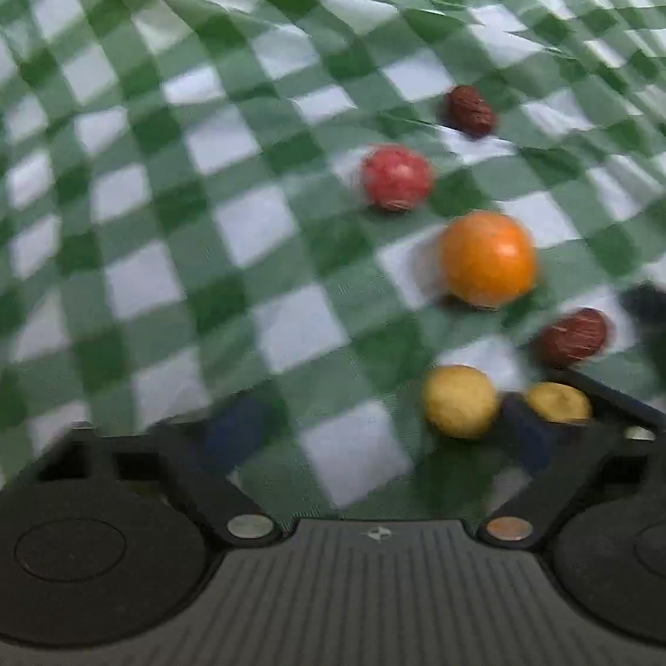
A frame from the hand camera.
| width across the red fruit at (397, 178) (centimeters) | 3.1 |
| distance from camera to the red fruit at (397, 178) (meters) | 0.184 |
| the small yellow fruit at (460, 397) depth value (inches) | 5.7 |
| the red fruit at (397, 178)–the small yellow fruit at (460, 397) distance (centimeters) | 9.5 |
